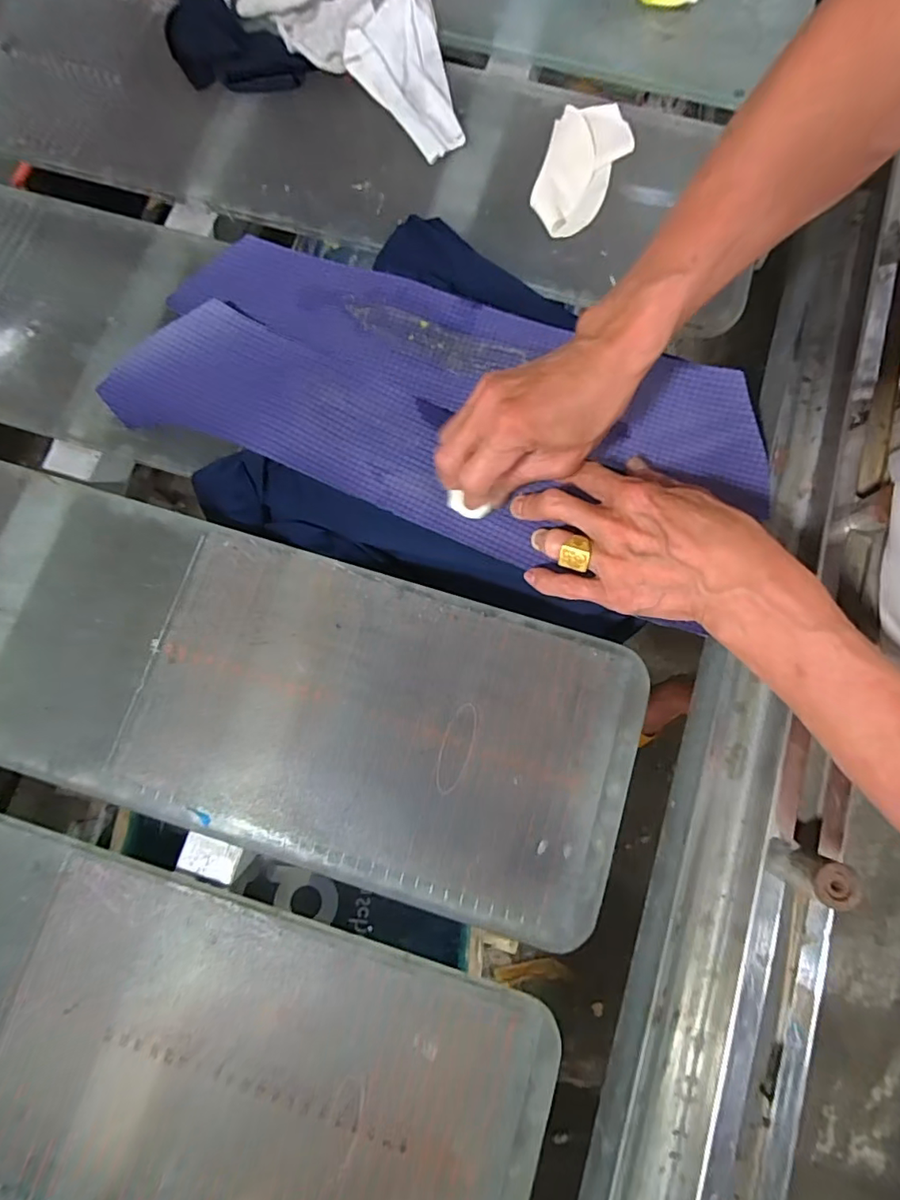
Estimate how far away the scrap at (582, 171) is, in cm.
42.8
